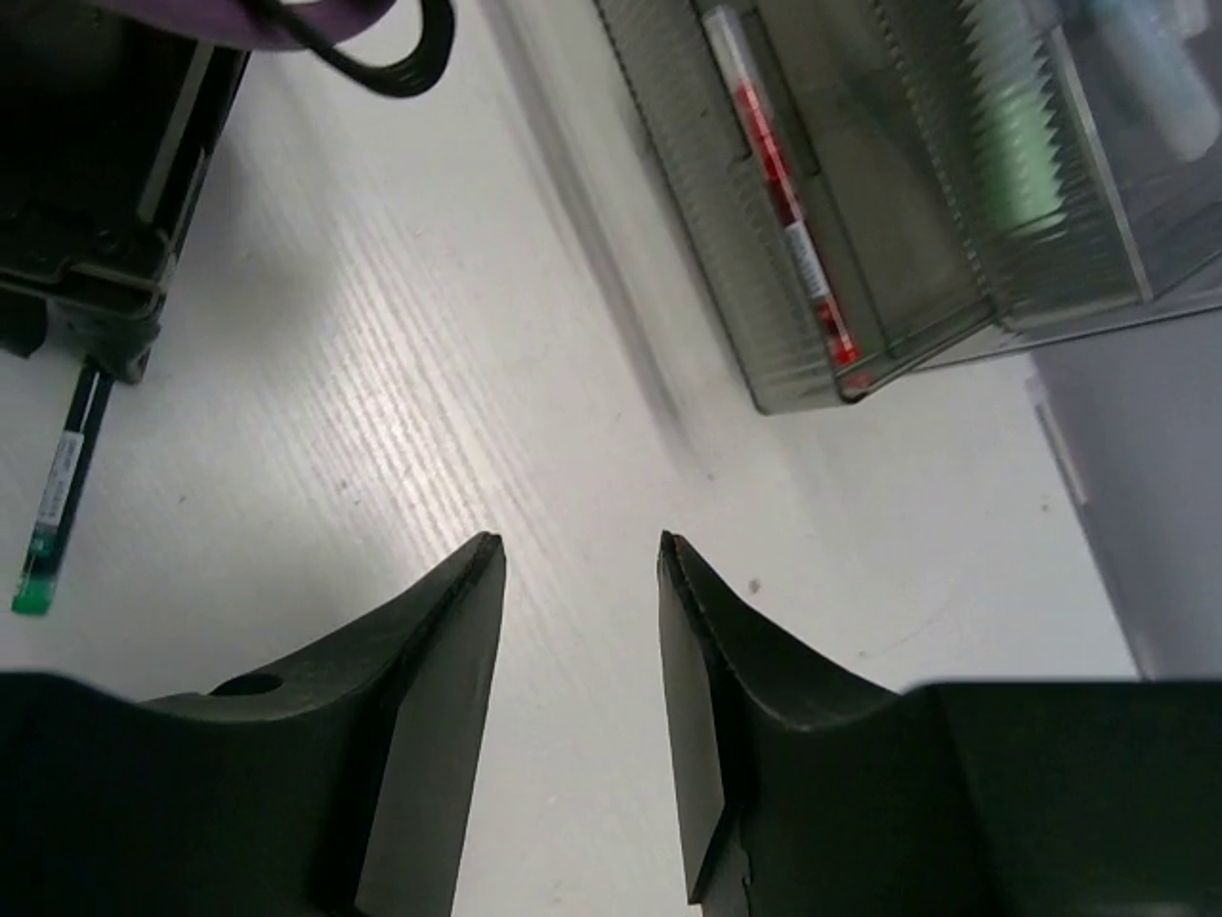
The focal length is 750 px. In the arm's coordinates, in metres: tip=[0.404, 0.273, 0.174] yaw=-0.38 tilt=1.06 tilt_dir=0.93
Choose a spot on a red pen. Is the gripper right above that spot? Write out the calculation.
Red pen: at (732, 33)
Going straight down, the gripper lands at: (430, 552)
Gap right in the picture ~ 0.091 m
Gap up in the picture ~ 0.196 m
Picture right, in the arm's axes = (cos(yaw), sin(yaw)) = (cos(-0.38), sin(-0.38)) = (0.929, -0.371)
Picture up, in the arm's axes = (-sin(yaw), cos(yaw)) = (0.371, 0.929)
Move = gap right * picture right + gap up * picture up = 0.091 * (0.929, -0.371) + 0.196 * (0.371, 0.929) = (0.157, 0.148) m
New position = tip + move = (0.404, 0.273) + (0.157, 0.148) = (0.561, 0.421) m
Distance to move = sqrt(0.157**2 + 0.148**2) = 0.216 m
Lined up (within 0.02 m)? 0.216 >= 0.02, so no
